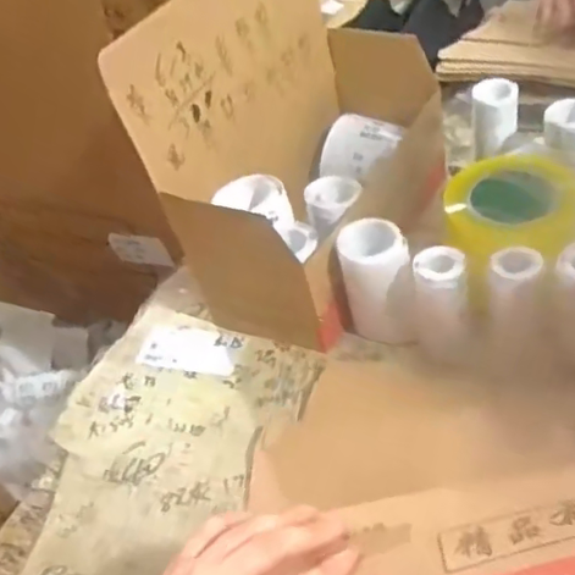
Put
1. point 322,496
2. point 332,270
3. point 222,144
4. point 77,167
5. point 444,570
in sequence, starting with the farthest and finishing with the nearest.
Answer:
point 77,167 → point 222,144 → point 332,270 → point 322,496 → point 444,570

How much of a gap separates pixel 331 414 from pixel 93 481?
209 millimetres

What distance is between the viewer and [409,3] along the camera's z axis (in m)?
1.18

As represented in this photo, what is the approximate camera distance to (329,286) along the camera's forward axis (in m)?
0.63

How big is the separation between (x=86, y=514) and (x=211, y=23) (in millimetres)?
432

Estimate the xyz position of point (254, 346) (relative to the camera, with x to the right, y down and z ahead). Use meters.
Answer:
(-0.029, 0.059, 0.696)

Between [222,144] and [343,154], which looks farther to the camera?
[343,154]

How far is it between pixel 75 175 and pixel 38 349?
47.0 cm

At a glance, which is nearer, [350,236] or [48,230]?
[350,236]

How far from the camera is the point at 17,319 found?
117.0 centimetres

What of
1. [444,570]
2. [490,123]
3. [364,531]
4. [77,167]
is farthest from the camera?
[77,167]

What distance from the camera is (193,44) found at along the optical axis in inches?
25.99

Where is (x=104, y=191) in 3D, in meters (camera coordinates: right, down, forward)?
(-0.351, -0.178, 1.541)

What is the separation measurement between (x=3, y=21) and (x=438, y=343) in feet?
3.57

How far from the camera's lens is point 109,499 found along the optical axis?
0.60m

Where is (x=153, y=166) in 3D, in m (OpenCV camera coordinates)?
(-0.105, -0.094, 0.635)

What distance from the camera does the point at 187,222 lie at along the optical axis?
65.9 cm

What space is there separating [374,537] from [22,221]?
1.27 m

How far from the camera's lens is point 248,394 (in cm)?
65.4

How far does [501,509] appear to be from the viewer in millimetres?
371

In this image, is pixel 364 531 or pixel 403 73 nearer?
pixel 364 531

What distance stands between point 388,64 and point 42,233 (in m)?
0.94

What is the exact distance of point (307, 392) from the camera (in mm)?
634
